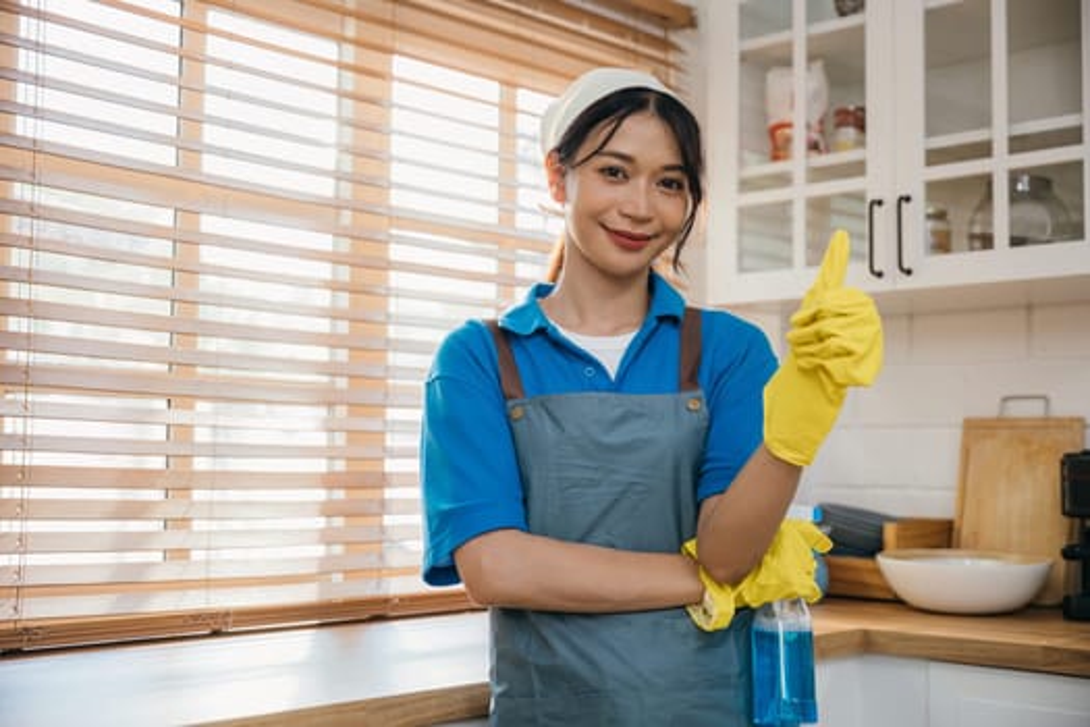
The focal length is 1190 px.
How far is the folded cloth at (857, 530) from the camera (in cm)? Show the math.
Opposite edges: (820, 511), (897, 518)
True size ≈ 15.4 cm
Size in pixels = sqrt((897 - 820)^2 + (518 - 511)^2) = 77 px
Depth = focal length * true size / size in pixels = 1190 * 15.4 / 77 = 238.0 cm
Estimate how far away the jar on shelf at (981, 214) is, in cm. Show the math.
Opposite edges: (989, 178), (990, 249)
True size ≈ 12.7 cm
Size in pixels = sqrt((990 - 989)^2 + (249 - 178)^2) = 71 px
Depth = focal length * true size / size in pixels = 1190 * 12.7 / 71 = 212.9 cm
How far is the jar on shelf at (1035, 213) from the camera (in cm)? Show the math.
Opposite edges: (1027, 171), (1027, 245)
True size ≈ 12.9 cm
Size in pixels = 245 - 171 = 74 px
Depth = focal length * true size / size in pixels = 1190 * 12.9 / 74 = 207.4 cm
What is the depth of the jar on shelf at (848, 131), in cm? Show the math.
Opposite edges: (849, 105), (849, 150)
True size ≈ 8.7 cm
Size in pixels = 150 - 105 = 45 px
Depth = focal length * true size / size in pixels = 1190 * 8.7 / 45 = 230.1 cm
